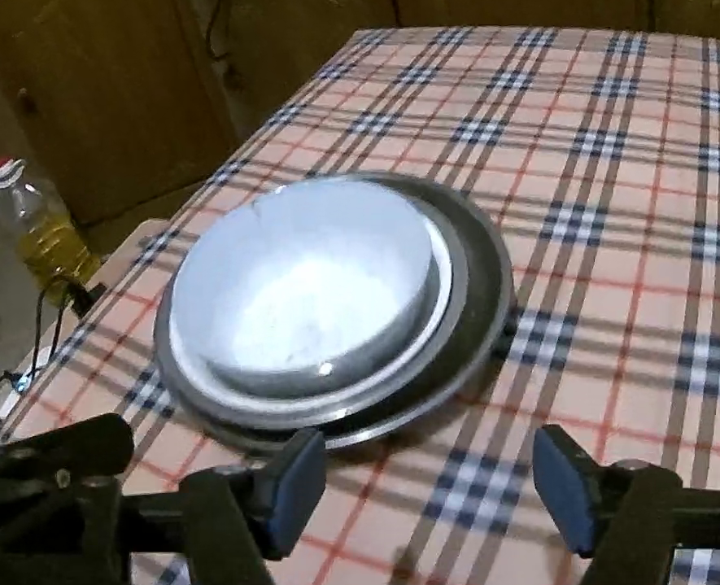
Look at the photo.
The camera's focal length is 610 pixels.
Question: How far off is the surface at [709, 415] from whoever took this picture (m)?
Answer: From the viewpoint of this photo, the surface at [709, 415] is 0.260 m away.

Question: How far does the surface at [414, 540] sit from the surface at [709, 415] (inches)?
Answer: The direct distance between the surface at [709, 415] and the surface at [414, 540] works out to 6.2 in.

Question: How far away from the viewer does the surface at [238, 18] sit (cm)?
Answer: The surface at [238, 18] has a depth from the camera of 103.8 cm.

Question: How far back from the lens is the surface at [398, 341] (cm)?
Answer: The surface at [398, 341] has a depth from the camera of 26.8 cm.

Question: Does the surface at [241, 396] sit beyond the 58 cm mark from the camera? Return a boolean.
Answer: False

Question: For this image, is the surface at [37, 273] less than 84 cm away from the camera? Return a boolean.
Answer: False

